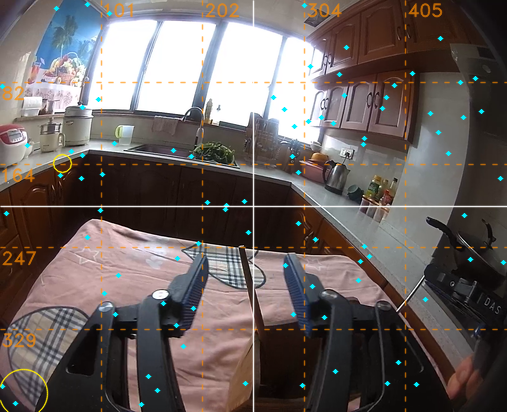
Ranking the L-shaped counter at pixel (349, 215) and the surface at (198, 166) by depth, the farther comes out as the surface at (198, 166).
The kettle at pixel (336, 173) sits 4 feet from the camera.
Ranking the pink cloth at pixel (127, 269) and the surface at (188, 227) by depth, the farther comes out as the surface at (188, 227).
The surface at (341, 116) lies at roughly 4 feet from the camera.
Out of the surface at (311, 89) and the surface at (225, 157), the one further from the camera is the surface at (311, 89).
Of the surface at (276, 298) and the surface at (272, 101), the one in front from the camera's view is the surface at (276, 298).
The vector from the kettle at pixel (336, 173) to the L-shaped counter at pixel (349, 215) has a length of 2 feet.
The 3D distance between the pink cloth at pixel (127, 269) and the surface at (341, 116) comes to 5 feet.
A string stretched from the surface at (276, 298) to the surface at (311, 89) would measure 6 feet.
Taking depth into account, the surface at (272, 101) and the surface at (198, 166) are 4 feet apart.
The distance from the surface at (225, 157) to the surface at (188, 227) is 2 feet.
